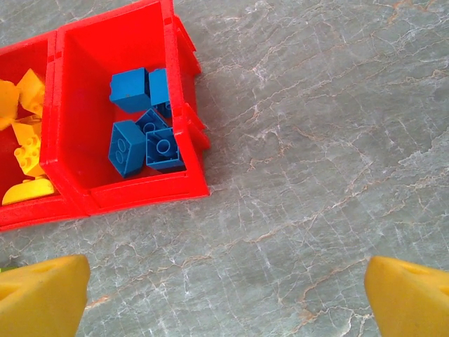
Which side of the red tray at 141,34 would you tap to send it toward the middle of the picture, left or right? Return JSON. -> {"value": "left"}
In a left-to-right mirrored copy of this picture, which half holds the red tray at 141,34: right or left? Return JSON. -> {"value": "right"}
